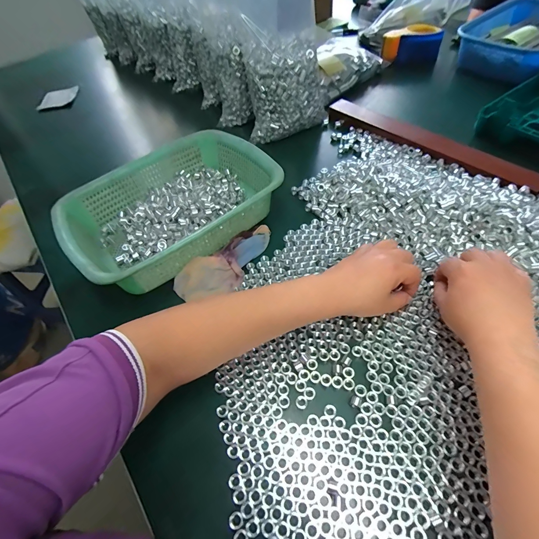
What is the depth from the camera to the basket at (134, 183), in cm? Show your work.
Opposite edges: (70, 262), (275, 160)
Physical size across the line of sight ≈ 34.6 cm
Size in the image = √((275 - 70)² + (262 - 160)²) = 229 px
Focal length ≈ 310 px
Depth = focal length × physical size / size in the image = 310 × 34.6 / 229 = 46.8 cm
